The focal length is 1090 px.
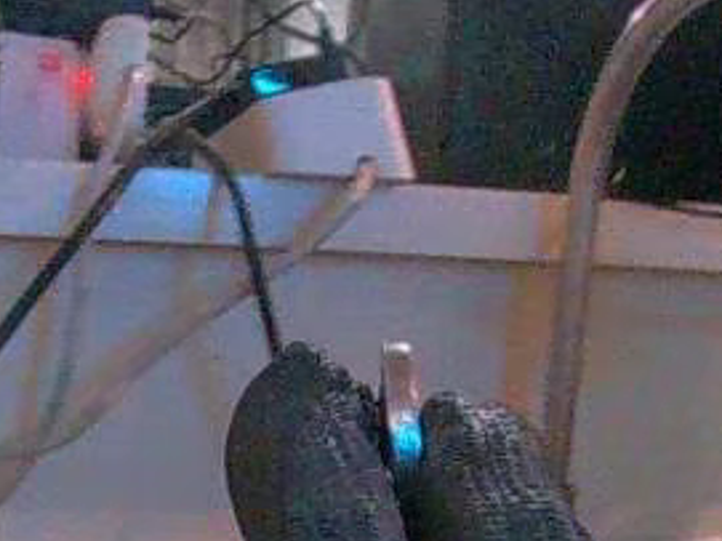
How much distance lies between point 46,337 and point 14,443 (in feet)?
0.174

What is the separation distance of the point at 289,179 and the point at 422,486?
1.424 ft

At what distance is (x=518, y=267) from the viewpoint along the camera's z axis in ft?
1.854

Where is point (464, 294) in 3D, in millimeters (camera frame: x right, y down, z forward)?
(52, 13, 556)

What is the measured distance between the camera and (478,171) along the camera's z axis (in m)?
0.650

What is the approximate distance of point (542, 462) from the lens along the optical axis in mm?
90

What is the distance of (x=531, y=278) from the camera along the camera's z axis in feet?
1.862

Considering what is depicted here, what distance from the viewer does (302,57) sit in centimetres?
52.3

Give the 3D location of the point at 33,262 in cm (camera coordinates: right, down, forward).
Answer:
(-15.2, -0.4, 48.7)

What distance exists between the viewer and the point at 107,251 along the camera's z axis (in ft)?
1.630

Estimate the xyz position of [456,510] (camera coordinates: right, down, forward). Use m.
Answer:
(0.007, 0.018, 0.080)

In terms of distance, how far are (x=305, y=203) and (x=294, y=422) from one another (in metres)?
0.432

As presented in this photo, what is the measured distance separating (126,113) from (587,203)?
0.225 metres

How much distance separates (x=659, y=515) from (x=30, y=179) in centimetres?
39.2

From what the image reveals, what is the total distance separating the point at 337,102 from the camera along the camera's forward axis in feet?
1.662

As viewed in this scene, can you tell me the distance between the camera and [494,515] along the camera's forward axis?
7.8cm

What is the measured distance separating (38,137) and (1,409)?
142mm

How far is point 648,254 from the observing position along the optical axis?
0.578 m
